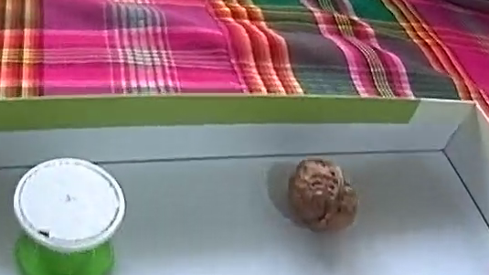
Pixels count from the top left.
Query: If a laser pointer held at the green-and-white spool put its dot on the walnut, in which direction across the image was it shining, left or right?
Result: right
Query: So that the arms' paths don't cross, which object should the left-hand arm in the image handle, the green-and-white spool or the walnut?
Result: the green-and-white spool
